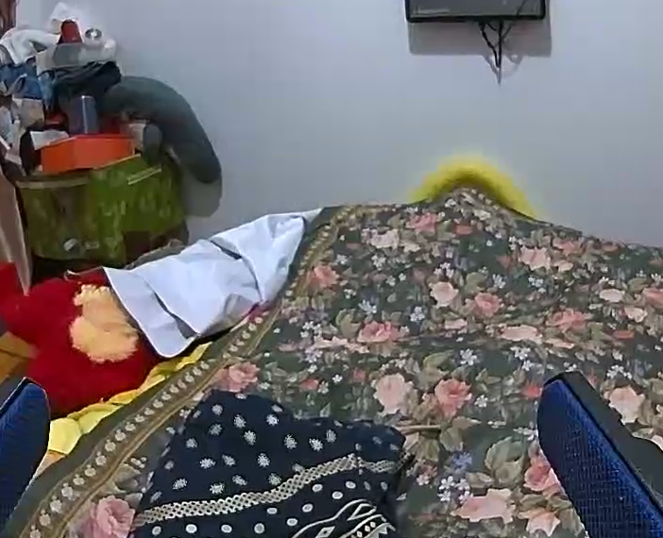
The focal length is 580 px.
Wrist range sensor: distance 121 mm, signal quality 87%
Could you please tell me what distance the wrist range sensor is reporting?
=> The wrist range sensor is reporting a distance of 121 mm.
The floral bedspread @ (x=523, y=325) and pixel (x=306, y=38): how much farther off is the second one? Give it in centimetres. Format: JSON
=> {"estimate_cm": 99.7}
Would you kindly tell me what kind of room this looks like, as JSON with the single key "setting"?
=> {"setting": "bedroom"}
Can you tell how far pixel (x=628, y=235) is from the camera? Give it in centimetres. Format: JSON
=> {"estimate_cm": 161.3}
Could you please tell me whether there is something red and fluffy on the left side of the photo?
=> Yes, there is.
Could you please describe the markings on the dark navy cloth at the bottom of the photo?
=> The navy cloth has white dots and spots, with light decorative bands running across it.
